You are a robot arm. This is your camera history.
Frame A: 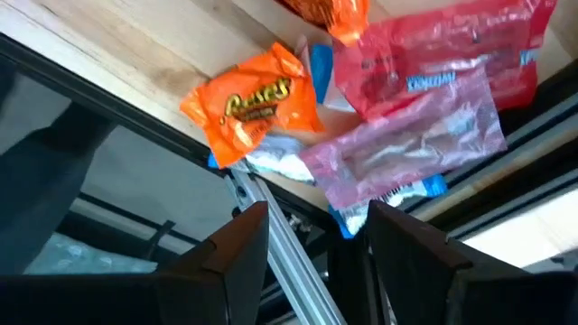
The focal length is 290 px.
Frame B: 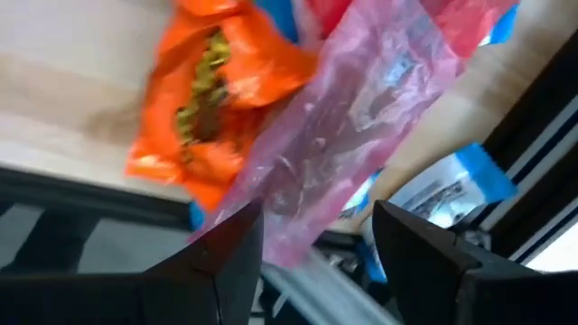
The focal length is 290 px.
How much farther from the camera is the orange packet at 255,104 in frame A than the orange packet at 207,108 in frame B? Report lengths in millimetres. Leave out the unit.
59

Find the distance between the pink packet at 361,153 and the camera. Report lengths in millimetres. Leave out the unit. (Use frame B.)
104

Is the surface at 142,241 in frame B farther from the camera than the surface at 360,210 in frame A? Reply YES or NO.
NO.

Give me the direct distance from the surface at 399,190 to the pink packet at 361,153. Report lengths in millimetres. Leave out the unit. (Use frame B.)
68

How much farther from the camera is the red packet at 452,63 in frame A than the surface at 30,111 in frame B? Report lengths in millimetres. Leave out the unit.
32

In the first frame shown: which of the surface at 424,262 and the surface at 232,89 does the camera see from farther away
surface at 232,89

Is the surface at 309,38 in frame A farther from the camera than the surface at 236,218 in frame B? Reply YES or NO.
YES.

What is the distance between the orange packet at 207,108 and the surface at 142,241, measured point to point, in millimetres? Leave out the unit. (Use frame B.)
93

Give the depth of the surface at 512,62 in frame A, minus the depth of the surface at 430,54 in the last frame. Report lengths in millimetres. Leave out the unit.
55

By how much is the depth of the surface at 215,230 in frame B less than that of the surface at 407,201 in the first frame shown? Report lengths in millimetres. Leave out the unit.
135

